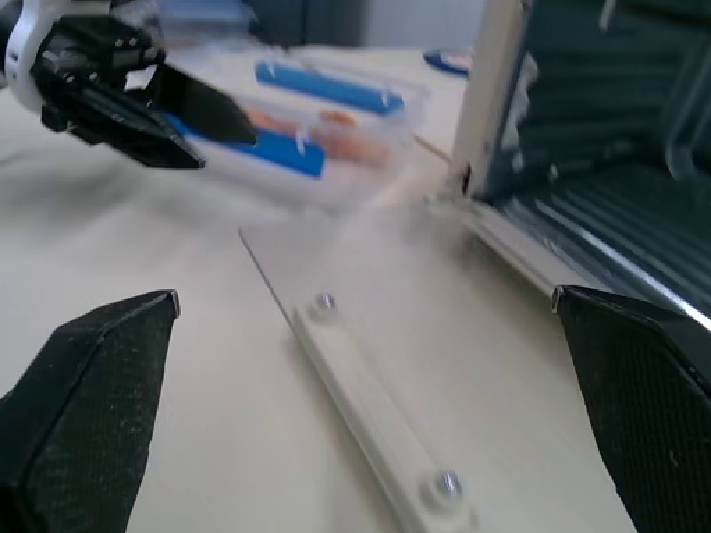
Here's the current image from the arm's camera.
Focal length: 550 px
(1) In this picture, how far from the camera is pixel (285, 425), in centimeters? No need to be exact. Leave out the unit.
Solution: 22
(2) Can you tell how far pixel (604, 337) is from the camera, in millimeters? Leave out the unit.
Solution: 85
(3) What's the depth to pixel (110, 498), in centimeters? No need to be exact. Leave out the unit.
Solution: 7
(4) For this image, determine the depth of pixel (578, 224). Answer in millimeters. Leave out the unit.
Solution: 333
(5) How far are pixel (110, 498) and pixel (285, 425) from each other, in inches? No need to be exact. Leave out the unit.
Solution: 6
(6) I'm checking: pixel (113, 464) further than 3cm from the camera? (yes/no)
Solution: Yes
